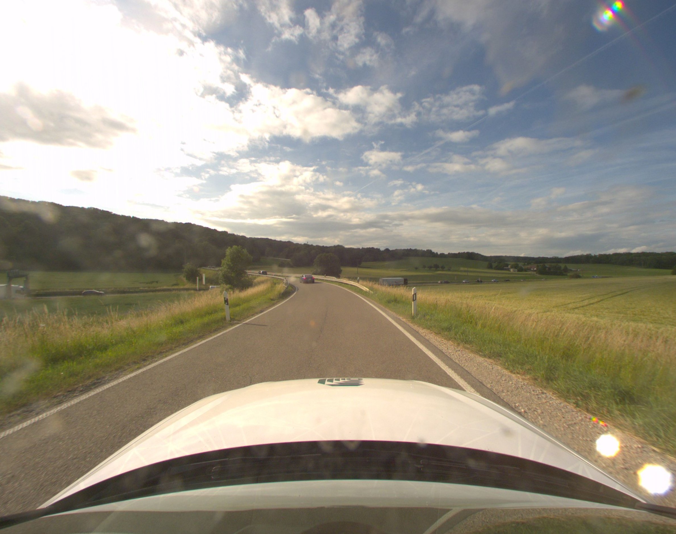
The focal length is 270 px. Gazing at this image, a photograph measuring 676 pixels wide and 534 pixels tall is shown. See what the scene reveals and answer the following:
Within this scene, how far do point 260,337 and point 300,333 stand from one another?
3.43 feet

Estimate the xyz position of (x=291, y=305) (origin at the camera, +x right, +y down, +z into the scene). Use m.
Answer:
(-2.51, 2.05, 14.67)

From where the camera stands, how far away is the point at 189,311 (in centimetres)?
1133

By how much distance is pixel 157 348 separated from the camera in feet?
19.3

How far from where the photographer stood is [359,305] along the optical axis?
1340 cm

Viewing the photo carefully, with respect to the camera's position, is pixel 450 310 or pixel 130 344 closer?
pixel 130 344

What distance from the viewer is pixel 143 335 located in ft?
23.1

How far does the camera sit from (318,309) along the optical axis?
40.3 feet

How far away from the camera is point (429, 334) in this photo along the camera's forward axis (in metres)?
6.79

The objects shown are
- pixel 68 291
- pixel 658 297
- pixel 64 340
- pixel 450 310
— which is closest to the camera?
pixel 64 340

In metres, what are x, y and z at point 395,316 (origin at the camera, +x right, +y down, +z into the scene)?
(2.02, 1.73, 9.66)

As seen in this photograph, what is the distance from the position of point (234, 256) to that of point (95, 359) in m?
40.8

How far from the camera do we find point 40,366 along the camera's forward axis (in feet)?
16.2

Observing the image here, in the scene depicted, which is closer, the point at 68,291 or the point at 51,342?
the point at 51,342

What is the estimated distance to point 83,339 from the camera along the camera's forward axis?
6.06 m

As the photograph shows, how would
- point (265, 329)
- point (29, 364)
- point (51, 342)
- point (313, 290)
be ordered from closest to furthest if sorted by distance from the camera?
point (29, 364)
point (51, 342)
point (265, 329)
point (313, 290)

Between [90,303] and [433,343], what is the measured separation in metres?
68.8

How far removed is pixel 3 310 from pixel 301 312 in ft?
201

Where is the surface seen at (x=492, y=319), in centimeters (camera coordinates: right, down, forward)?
(520, 177, 924)

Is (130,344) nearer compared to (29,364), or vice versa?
(29,364)

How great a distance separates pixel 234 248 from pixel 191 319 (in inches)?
1518

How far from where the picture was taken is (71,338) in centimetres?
596

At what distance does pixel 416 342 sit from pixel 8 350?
7.68m
